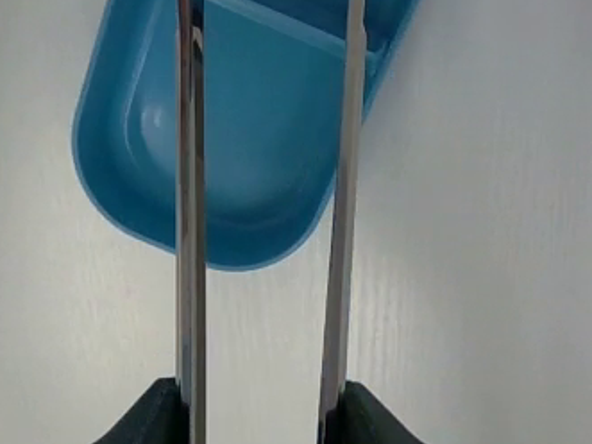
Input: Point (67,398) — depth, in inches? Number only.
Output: 14
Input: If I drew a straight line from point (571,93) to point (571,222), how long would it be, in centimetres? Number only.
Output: 5
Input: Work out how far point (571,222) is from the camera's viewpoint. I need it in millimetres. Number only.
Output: 311
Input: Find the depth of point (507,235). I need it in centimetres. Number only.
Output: 31
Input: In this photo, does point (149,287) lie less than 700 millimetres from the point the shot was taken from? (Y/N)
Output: Y
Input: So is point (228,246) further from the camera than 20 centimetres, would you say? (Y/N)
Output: Y
